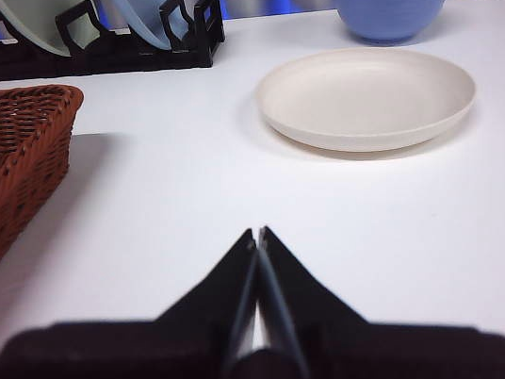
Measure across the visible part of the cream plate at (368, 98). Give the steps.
Real size ≈ 19.3 cm
Edge pixels: (256, 99), (474, 99)
Size in pixels = 474 - 256 = 218 px
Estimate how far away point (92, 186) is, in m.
0.361
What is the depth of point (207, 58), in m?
0.568
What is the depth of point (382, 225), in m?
0.290
